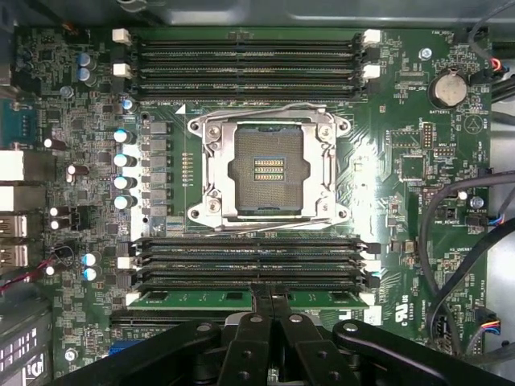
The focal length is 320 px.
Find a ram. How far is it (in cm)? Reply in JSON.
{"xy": [192, 298], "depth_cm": 19.2}
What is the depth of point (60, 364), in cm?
20.9
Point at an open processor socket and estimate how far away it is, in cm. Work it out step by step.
Position in the image: (268, 170)
Edge pixels: (202, 166), (334, 167)
Span in pixels = sqrt((334 - 202)**2 + (167 - 166)**2) = 132 px
True span ~ 8.3 cm
Depth = focal length * true span / span in pixels = 320 * 8.3 / 132 = 20.1 cm
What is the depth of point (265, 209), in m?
0.203
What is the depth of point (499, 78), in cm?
20.5
